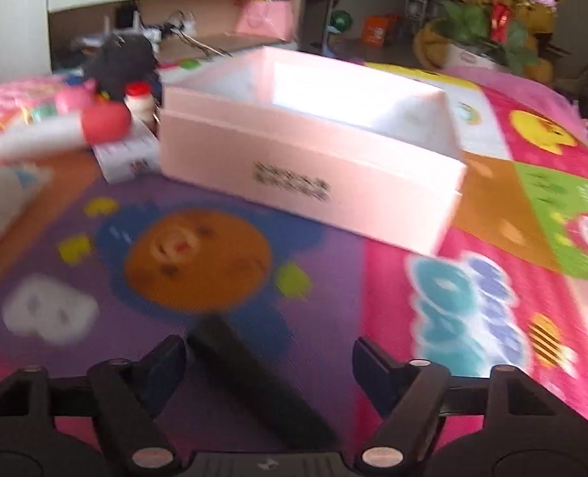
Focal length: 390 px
measured distance the surface at (18,359) to the surface at (255,171): 6.9 inches
measured distance the surface at (189,442) to the surface at (145,0): 77.5 inches
measured distance the surface at (7,222) to the surface at (391,72): 22.3 inches
the surface at (145,0) distance to camera: 59.7 inches
farthest of the surface at (391,72) and the surface at (388,304): the surface at (391,72)
the surface at (7,222) to the surface at (189,442) depth separation: 2.5 inches
depth reading for the surface at (255,171): 9.6 inches
the surface at (18,359) camera distance: 5.4 inches
